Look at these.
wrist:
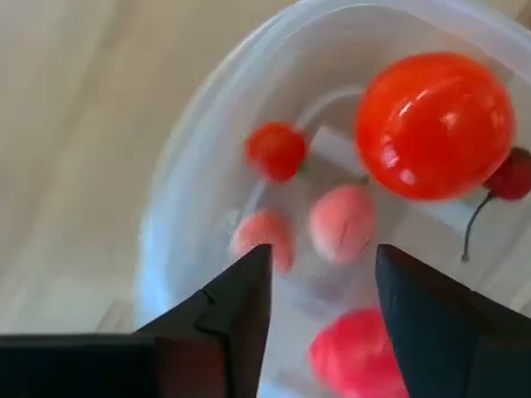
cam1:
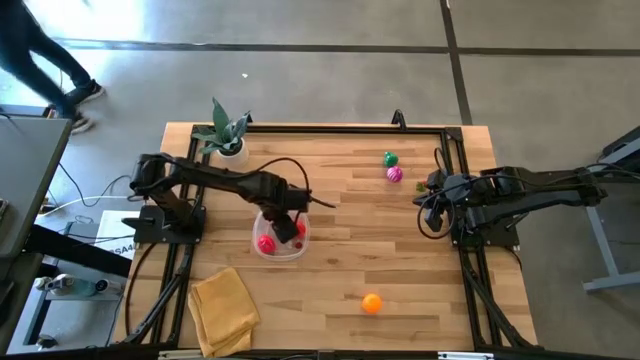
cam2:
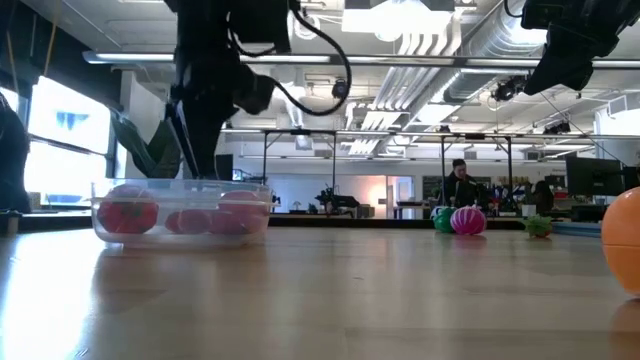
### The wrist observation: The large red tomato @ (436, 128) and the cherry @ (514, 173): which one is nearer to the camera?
large red tomato

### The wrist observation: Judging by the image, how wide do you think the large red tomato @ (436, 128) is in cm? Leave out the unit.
5.3

